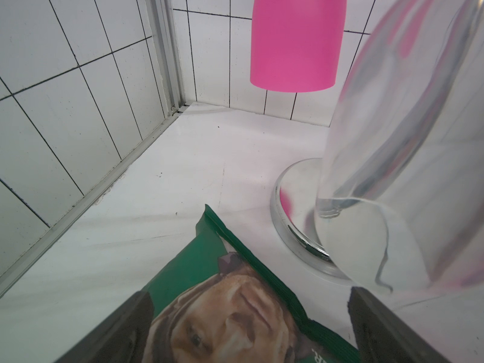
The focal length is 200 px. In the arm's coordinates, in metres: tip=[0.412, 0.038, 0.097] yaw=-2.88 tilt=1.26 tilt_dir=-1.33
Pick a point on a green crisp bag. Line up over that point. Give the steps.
Green crisp bag: pixel (229, 314)
Where the gripper would land: (236, 317)
Gap right in the image ~ -0.004 m
Gap up in the image ~ 0.001 m
Image right, in the arm's axes = (cos(yaw), sin(yaw)) = (cos(-2.88), sin(-2.88)) = (-0.966, -0.259)
Image up, in the arm's axes = (-sin(yaw), cos(yaw)) = (0.259, -0.966)
Move = gap right * image right + gap up * image up = -0.004 * (-0.966, -0.259) + 0.001 * (0.259, -0.966) = (0.004, 0.000) m
Goal = tip + move = (0.412, 0.038) + (0.004, 0.000) = (0.416, 0.038) m
Length of the move = sqrt(0.004**2 + 0.000**2) = 0.004 m
Already lined up (within 0.02 m)? 0.004 < 0.02, so yes
